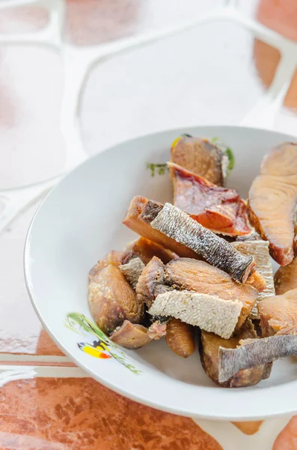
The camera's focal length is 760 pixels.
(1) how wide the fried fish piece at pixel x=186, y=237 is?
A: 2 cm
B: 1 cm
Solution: A
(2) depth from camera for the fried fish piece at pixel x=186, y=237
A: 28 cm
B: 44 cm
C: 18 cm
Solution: B
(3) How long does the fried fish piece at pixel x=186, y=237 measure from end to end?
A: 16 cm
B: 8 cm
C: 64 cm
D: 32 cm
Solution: B
